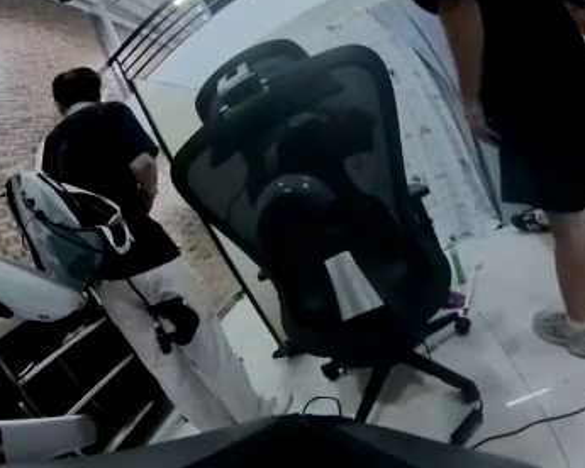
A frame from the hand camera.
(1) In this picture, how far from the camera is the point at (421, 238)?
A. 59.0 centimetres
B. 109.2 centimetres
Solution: A
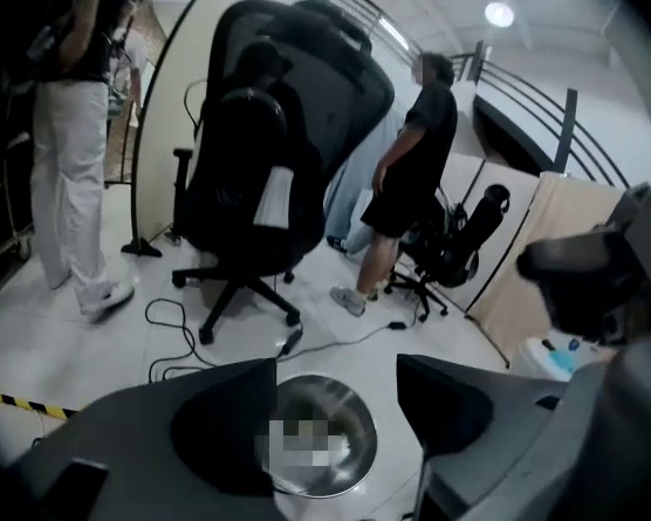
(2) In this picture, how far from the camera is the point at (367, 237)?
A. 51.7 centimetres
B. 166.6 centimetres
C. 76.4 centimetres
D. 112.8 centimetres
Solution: B
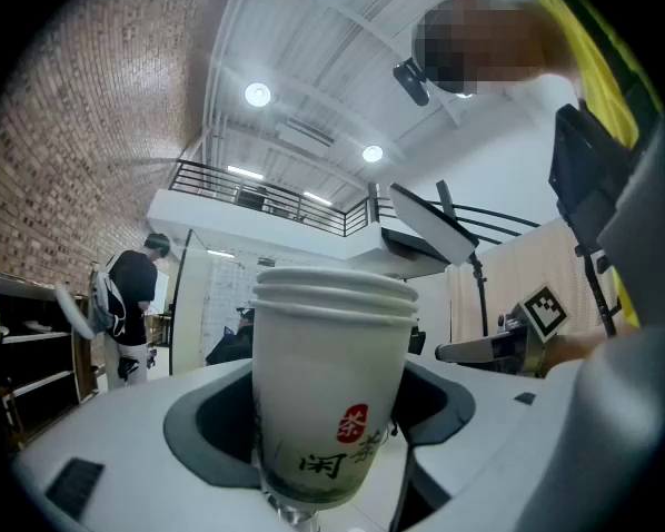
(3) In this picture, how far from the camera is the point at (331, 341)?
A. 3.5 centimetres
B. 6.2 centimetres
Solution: B
